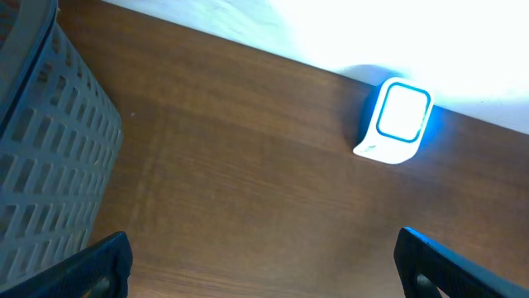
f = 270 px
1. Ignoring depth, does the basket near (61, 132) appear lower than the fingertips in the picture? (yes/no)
no
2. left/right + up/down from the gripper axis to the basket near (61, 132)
left by 19.2 cm, down by 2.3 cm
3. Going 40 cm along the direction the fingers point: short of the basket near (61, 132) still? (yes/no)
no
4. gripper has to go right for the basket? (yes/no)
no
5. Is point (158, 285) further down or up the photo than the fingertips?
down
